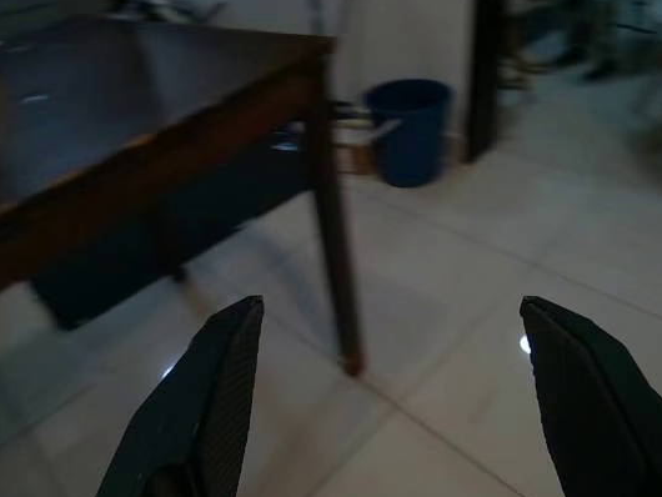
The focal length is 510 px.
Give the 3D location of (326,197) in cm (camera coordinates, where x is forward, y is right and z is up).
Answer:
(75.4, -0.6, 7.5)

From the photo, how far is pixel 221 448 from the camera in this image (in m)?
0.08

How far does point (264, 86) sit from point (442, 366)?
682 millimetres

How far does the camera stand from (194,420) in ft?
0.23

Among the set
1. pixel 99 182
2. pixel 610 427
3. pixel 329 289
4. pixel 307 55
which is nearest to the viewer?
pixel 610 427

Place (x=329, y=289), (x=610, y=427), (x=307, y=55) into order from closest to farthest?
(x=610, y=427)
(x=307, y=55)
(x=329, y=289)

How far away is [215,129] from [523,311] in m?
0.47

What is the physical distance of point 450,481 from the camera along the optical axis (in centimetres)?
83.3

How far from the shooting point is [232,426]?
84 mm

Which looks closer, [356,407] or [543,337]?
[543,337]

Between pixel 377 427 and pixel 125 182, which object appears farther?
pixel 377 427

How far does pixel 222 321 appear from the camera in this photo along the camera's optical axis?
0.309ft

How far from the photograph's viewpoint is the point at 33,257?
0.42 meters

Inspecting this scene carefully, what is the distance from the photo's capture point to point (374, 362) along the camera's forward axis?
1.04 meters

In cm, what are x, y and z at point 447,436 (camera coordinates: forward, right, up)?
(89.4, 20.7, -33.4)

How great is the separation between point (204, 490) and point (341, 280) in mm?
783

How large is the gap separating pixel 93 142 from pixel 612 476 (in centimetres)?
49.0

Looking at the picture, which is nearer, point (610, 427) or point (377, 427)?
point (610, 427)

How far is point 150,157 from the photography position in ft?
1.55

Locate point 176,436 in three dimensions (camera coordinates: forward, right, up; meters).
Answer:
(0.070, -0.021, -0.026)

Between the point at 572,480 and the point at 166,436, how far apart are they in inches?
2.70

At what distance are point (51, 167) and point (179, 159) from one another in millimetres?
112

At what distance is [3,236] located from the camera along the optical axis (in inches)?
15.41
